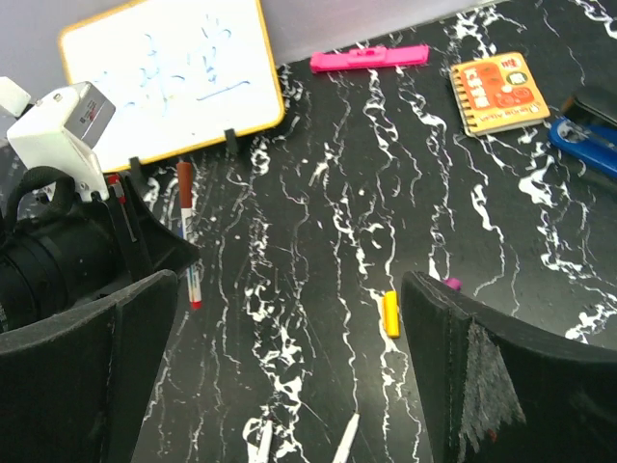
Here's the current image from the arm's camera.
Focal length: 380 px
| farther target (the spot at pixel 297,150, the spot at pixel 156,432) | spot at pixel 297,150 |
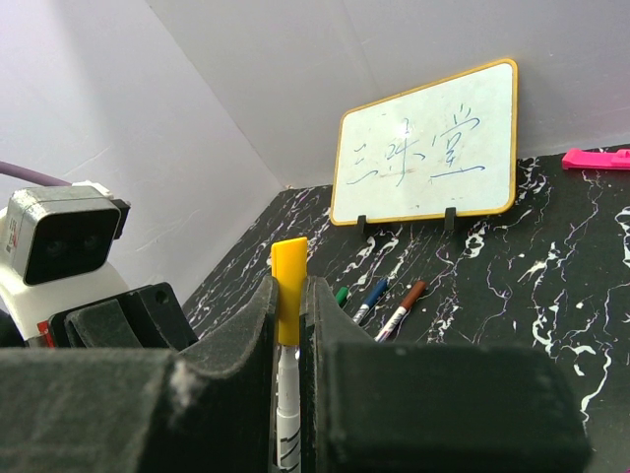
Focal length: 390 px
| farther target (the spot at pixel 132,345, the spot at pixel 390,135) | spot at pixel 390,135 |
